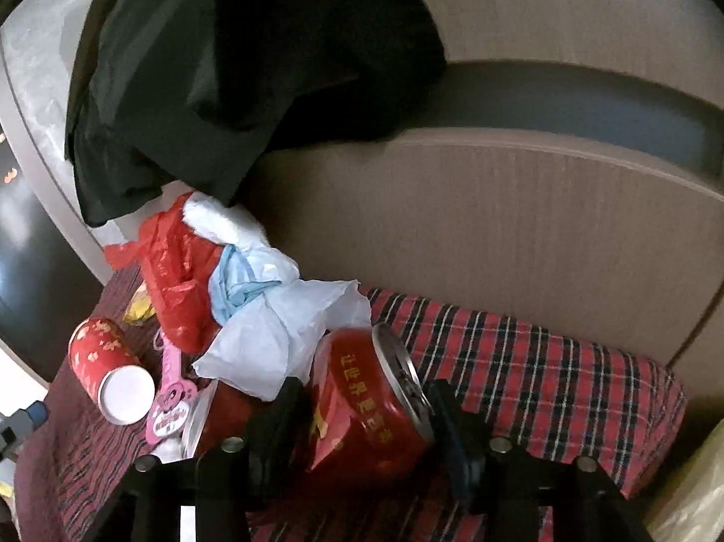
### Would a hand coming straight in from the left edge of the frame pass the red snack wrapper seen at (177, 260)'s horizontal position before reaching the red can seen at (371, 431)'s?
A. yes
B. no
A. yes

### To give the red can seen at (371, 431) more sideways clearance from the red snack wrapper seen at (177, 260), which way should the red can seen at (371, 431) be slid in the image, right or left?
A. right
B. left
A. right

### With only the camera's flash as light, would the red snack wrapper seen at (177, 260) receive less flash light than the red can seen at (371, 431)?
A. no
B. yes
B. yes

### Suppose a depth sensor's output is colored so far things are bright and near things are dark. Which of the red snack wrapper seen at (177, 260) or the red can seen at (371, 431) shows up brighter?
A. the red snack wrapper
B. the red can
A. the red snack wrapper

